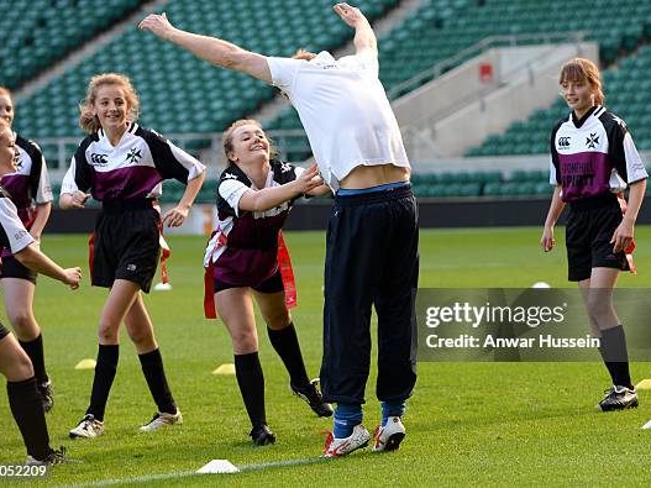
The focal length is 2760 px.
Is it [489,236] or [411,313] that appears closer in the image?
[411,313]

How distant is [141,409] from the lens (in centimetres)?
1693

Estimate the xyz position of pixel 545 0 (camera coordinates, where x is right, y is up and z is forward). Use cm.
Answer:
(499, 552, 6247)

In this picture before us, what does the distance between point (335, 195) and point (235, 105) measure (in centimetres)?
4953

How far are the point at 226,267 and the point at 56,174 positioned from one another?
44826 millimetres

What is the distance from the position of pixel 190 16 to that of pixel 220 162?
37.2 feet

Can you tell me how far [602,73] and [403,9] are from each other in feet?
32.2

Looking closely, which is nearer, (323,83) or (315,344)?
(323,83)

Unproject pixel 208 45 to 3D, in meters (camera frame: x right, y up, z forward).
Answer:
(-0.53, 0.91, 12.55)

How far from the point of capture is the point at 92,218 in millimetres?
56470

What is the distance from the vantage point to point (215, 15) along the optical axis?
68832mm

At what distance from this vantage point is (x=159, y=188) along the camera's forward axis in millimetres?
15983

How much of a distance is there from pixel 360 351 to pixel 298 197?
0.82 metres

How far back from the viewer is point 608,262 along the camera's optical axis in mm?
15521

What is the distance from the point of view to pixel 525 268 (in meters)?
34.0

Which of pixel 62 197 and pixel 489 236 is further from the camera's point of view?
pixel 489 236

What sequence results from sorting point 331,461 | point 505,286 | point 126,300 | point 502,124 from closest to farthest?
point 331,461, point 126,300, point 505,286, point 502,124

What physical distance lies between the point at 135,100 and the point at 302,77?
10.5ft

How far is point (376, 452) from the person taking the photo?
13.1 metres

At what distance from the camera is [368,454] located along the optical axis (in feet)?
43.0

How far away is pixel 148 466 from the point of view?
13.1 metres

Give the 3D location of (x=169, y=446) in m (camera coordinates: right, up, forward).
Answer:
(-0.80, -1.04, 14.22)

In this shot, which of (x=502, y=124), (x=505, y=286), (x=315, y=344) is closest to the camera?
(x=315, y=344)
